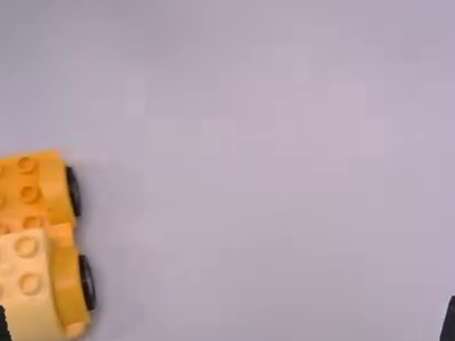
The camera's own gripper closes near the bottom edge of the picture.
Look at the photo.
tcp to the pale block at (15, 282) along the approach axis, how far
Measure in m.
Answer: Still 0.076 m.
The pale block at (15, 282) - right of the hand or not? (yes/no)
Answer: no
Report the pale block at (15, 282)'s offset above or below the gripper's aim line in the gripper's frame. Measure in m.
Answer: It's 0.055 m down.
